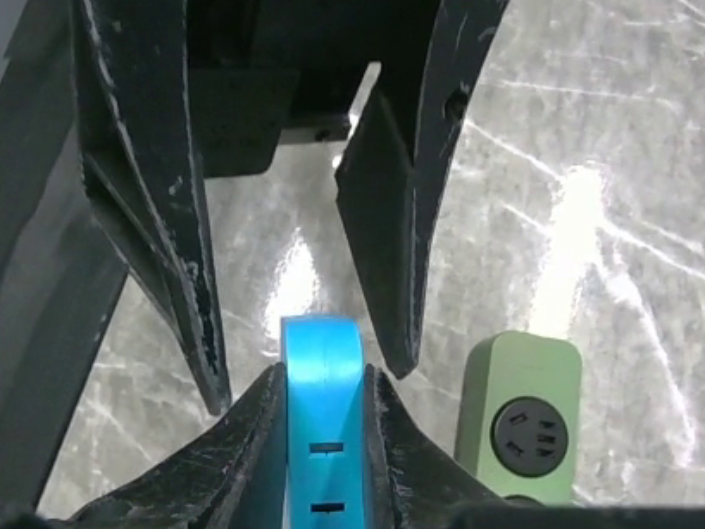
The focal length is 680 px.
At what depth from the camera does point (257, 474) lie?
0.09 m

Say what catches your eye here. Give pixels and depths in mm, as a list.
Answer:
- power strip (521,410): 308 mm

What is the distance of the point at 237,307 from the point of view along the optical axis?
1.217 ft

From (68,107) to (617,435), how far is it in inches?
14.12

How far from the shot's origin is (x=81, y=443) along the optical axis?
1.174ft

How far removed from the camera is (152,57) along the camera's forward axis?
14.8 centimetres

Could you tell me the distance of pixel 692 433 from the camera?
0.33 m

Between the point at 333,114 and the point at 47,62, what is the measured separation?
26.6 centimetres

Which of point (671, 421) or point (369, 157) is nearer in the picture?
point (369, 157)

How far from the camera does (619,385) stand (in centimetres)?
34.3

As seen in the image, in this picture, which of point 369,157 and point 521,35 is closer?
point 369,157

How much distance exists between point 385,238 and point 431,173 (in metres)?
0.03

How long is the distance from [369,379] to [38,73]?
369 millimetres

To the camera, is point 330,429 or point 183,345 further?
point 183,345

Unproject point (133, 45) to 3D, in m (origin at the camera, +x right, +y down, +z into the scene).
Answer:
(-0.046, -0.046, 0.145)

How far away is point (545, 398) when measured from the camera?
313mm

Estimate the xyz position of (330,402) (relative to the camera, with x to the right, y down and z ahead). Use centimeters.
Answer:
(-0.4, 2.4, 11.9)

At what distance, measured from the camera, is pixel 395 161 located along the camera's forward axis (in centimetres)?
19.6
